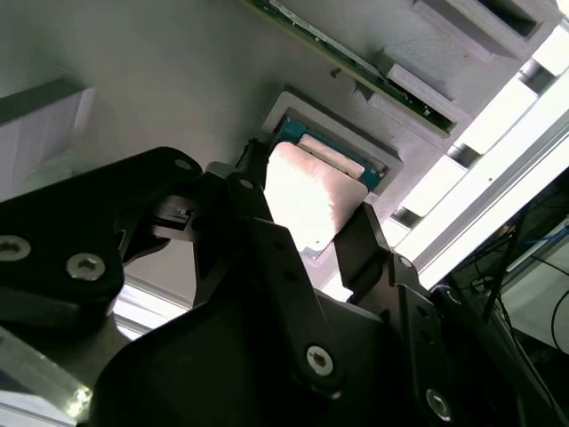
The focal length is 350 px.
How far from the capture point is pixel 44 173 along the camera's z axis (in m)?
0.168

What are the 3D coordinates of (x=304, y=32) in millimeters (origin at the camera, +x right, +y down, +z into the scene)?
(7, -58, 114)

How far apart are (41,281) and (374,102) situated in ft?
0.347

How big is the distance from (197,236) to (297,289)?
0.046m

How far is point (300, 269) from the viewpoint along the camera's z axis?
3.46 inches

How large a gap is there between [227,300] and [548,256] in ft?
4.148

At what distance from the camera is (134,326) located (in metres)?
0.234

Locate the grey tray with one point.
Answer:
(179, 80)

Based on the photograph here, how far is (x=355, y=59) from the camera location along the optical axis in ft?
0.402

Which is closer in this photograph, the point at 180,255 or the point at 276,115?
the point at 276,115

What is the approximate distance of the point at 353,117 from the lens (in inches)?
5.75

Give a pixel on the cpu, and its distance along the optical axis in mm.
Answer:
(311, 200), 149 mm

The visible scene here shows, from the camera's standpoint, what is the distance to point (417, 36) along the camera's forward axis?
0.130 m

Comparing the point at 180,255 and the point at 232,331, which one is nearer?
the point at 232,331

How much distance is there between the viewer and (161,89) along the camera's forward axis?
0.144 meters

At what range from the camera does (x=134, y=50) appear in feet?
0.450

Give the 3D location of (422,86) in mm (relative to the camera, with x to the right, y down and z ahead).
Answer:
(46, -41, 117)

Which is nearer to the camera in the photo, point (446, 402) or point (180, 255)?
point (446, 402)

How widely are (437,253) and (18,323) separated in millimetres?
183
